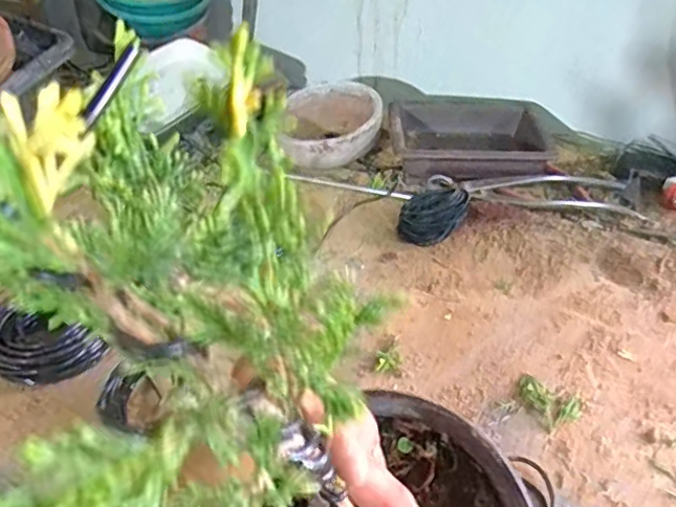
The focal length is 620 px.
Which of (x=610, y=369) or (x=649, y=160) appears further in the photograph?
(x=649, y=160)

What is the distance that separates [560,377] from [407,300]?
14.1 centimetres

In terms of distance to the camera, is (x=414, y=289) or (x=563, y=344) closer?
(x=563, y=344)

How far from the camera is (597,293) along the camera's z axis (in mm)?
539

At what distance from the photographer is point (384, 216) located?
63.2 centimetres

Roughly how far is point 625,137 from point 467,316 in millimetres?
342

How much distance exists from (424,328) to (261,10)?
54.4 cm

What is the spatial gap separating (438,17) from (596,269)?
37.1 cm

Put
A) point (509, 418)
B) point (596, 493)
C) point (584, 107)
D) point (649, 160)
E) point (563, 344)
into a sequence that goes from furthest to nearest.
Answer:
point (584, 107)
point (649, 160)
point (563, 344)
point (509, 418)
point (596, 493)

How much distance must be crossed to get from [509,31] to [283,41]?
309 mm

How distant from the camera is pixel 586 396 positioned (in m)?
0.455

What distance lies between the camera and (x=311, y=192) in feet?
2.217

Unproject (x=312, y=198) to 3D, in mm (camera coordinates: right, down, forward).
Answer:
(-27, -59, 670)

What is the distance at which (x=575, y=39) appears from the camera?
697 mm

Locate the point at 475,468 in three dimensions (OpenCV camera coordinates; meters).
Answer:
(0.058, 0.091, 0.264)

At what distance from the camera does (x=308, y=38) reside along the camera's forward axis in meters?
0.843

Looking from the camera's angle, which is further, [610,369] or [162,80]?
[162,80]

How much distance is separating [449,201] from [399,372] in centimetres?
18.6

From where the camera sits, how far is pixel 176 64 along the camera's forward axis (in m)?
0.766

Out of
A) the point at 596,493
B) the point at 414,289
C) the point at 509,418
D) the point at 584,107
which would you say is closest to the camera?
the point at 596,493

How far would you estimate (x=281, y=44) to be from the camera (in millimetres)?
867

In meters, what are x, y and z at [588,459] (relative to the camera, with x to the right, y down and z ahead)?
(0.168, 0.138, 0.418)

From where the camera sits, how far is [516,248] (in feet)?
1.930
